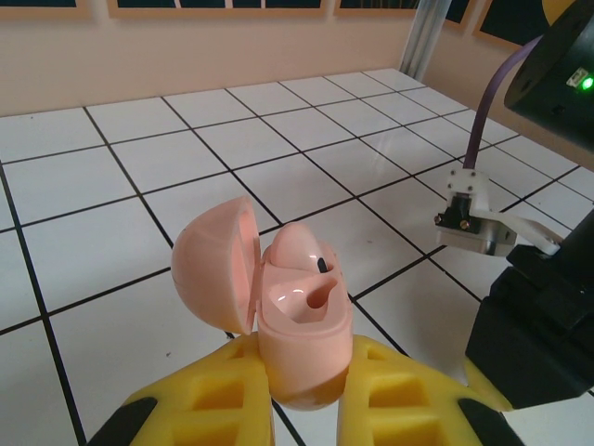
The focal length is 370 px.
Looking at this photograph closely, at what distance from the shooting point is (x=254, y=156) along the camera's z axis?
43.5 centimetres

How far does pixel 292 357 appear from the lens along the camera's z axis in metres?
0.072

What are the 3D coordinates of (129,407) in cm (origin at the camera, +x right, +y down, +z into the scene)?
(-2.9, 3.2, 6.3)

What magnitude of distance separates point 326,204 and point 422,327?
15.7cm

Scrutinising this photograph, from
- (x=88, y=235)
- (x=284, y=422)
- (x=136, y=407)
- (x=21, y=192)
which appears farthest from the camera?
(x=21, y=192)

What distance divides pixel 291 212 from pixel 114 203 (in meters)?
0.168

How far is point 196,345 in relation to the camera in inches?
9.82

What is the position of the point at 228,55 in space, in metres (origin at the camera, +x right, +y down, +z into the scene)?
(-0.098, -0.249, 0.537)

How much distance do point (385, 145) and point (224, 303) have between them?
46.4cm

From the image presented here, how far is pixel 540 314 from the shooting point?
189 mm

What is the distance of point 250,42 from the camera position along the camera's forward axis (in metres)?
0.545

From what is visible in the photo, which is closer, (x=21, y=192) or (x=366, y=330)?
(x=366, y=330)

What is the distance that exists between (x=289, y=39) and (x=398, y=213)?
0.360 meters

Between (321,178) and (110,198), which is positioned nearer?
(110,198)

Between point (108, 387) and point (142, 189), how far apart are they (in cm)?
19.8

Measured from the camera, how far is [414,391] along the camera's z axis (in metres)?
0.071

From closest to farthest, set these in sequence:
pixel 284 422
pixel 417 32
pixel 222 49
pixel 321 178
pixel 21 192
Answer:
pixel 284 422, pixel 21 192, pixel 321 178, pixel 222 49, pixel 417 32

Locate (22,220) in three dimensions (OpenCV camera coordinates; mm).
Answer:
(-231, -4, 308)

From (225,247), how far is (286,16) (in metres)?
0.573

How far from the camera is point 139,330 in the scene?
9.87 inches

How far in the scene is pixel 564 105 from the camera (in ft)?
0.515

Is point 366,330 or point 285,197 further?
point 285,197

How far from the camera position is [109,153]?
15.56 inches
